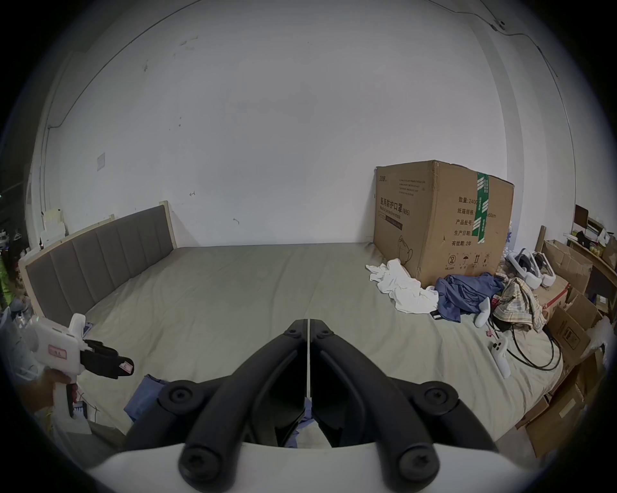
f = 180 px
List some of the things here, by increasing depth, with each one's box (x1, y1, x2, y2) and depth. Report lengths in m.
large cardboard box: [374, 161, 514, 287]; 0.520 m
white cloth: [366, 259, 439, 314]; 0.667 m

